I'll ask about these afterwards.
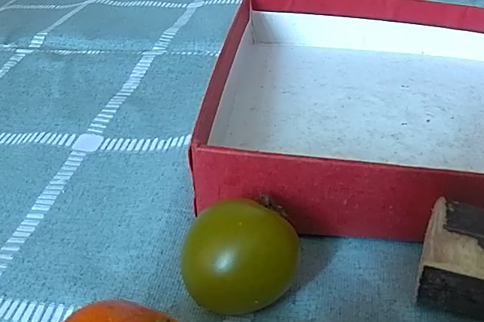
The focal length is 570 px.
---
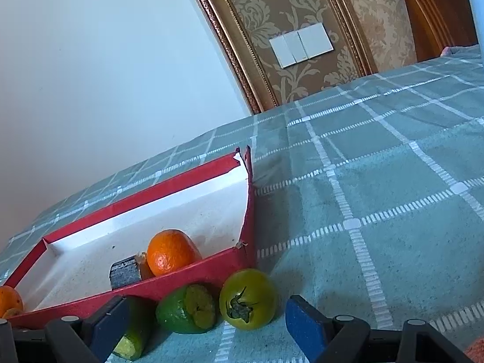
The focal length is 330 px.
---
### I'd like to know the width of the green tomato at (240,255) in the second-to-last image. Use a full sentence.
The real-world width of the green tomato at (240,255) in the second-to-last image is close to 35 millimeters.

